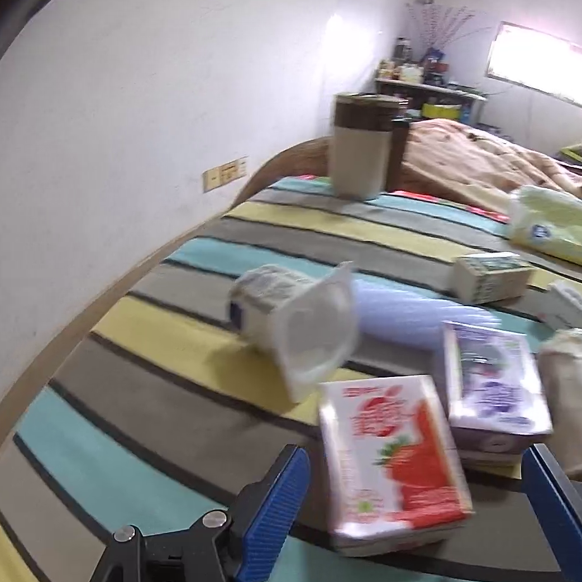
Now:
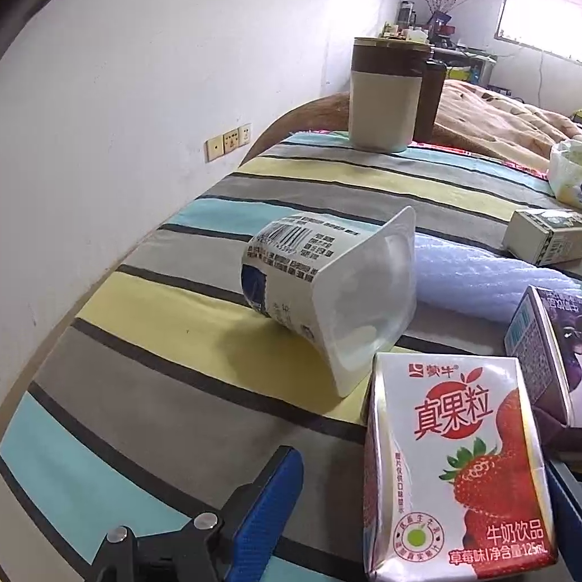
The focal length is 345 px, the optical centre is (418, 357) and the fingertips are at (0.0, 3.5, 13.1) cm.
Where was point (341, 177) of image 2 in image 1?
[316, 225]
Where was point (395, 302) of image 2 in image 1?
[339, 334]
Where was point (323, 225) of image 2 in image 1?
[285, 275]
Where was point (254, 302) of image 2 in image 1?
[237, 329]
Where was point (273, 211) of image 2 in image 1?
[256, 255]
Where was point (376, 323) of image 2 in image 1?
[324, 348]
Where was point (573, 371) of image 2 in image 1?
[466, 385]
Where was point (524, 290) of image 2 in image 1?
[440, 324]
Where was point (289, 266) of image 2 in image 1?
[259, 304]
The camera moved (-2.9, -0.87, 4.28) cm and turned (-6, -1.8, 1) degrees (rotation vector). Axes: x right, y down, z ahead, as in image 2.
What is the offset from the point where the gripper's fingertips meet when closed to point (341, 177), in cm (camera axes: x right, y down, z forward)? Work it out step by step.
Same point in image 1: (316, 225)
Lens distortion: too large to triangulate
Depth ≈ 26.5 cm
Right of the camera ≈ -6.7 cm
Down from the camera ≈ -15.6 cm
Offset = (right, down, depth) - fingertips = (-6.7, -15.6, 26.5) - (0.0, 3.5, 13.1) = (-6.7, -19.1, 13.4) cm
Would the fingertips close on that exact spot? no
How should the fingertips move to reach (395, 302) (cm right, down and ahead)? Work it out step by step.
Same point in image 1: (339, 334)
Lens distortion: small
Without the rotation = (339, 334) rotated by (6, 1.8, -1) degrees = (349, 299)
Parallax in x = 349 - 395 = -46 px
Pixels from centre = 349 - 418 = -69 px
Depth = (focal length · move right - pixels from centre · move ahead) / parallax = (345 · (-2.9) - (-69) · 4.28) / (-46) = (-1000.5 - (-295.32)) / (-46) = -705.18 / (-46) = 15.3 cm
Right of the camera = (x - centre x) · depth / focal length = (395 - 418) · 15.3 / 345 = -1.0 cm
Down from the camera = (y - centre y) · depth / focal length = (302 - 357) · 15.3 / 345 = -2.4 cm
Offset = (right, down, depth) - fingertips = (-1.0, -2.4, 15.3) - (0.0, 3.5, 13.1) = (-1.0, -5.9, 2.2) cm
Would the fingertips close on that exact spot? no
